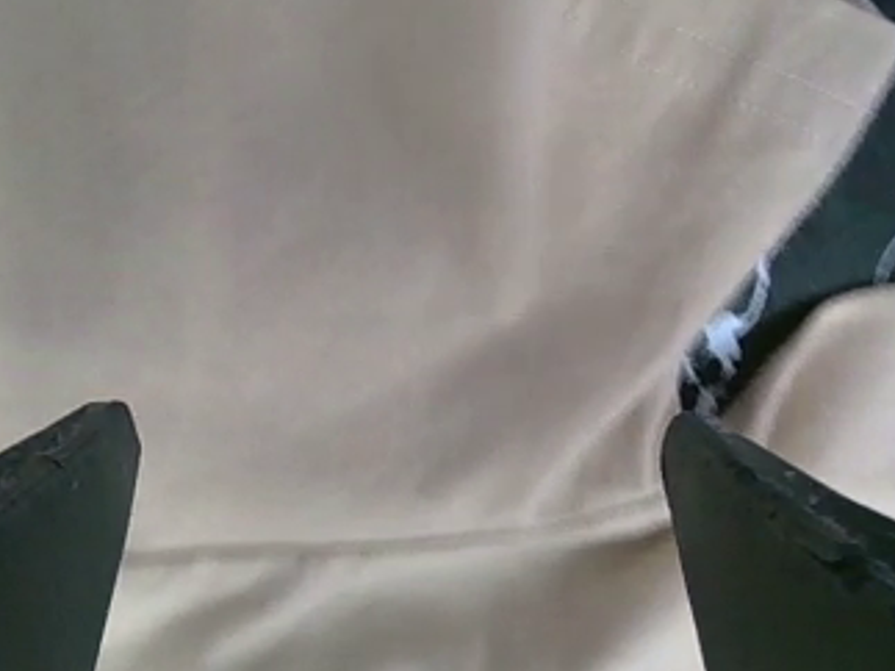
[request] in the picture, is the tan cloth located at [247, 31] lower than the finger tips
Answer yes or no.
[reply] No.
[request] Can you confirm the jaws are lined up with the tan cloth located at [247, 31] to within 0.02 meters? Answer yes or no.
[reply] no
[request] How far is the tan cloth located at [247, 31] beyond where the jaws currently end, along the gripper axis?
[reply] About 5.2 centimeters, forward only.
